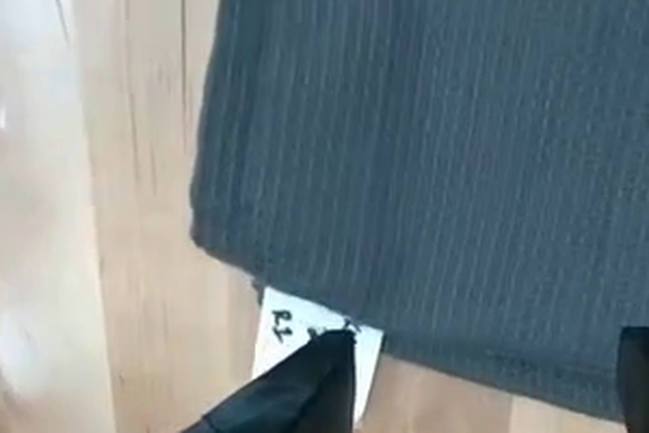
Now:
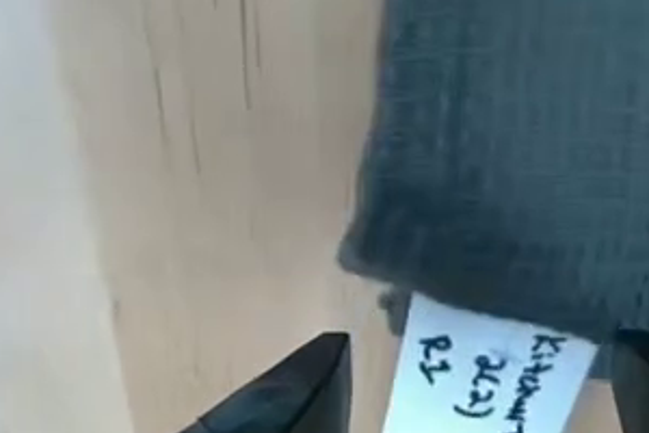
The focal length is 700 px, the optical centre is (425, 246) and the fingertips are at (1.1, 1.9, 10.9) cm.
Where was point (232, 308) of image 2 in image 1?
[167, 271]
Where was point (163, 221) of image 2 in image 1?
[132, 212]
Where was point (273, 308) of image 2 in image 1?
[189, 275]
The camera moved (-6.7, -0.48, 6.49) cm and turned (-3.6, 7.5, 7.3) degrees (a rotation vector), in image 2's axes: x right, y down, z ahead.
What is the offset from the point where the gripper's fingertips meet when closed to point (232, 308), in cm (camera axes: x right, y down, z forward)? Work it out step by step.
In image 1: (167, 271)
Lens distortion: small
With the camera's turn undone = (167, 271) rotated by (3.6, -7.5, -7.3) degrees = (61, 268)
Shift in x = 61 - 232 = -171 px
Pixels from centre = 61 - 425 = -364 px
Depth = (focal length * move right - pixels from centre * move ahead) / shift = (700 * (-6.7) - (-364) * 6.49) / (-171) = (-4690 - (-2362.36)) / (-171) = -2327.64 / (-171) = 13.6 cm
Right of the camera = (x - centre x) * depth / focal length = (232 - 425) * 13.6 / 700 = -3.7 cm
Down from the camera = (y - centre y) * depth / focal length = (308 - 246) * 13.6 / 700 = 1.2 cm
From the fingertips = (right, down, depth) - fingertips = (-3.7, 1.2, 13.6) - (1.1, 1.9, 10.9) = (-4.8, -0.7, 2.7) cm
Between the fingers? no
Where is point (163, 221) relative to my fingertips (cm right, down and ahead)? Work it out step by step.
In image 1: (132, 212)
Lens distortion: small
With the camera's turn undone = (132, 212) rotated by (3.6, -7.5, -7.3) degrees = (11, 210)
Shift in x = 11 - 163 = -152 px
Pixels from centre = 11 - 425 = -414 px
Depth = (focal length * move right - pixels from centre * move ahead) / shift = (700 * (-6.7) - (-414) * 6.49) / (-152) = (-4690 - (-2686.86)) / (-152) = -2003.14 / (-152) = 13.2 cm
Right of the camera = (x - centre x) * depth / focal length = (163 - 425) * 13.2 / 700 = -4.9 cm
Down from the camera = (y - centre y) * depth / focal length = (221 - 246) * 13.2 / 700 = -0.5 cm
From the fingertips = (right, down, depth) - fingertips = (-4.9, -0.5, 13.2) - (1.1, 1.9, 10.9) = (-6.0, -2.4, 2.3) cm
Between the fingers? no
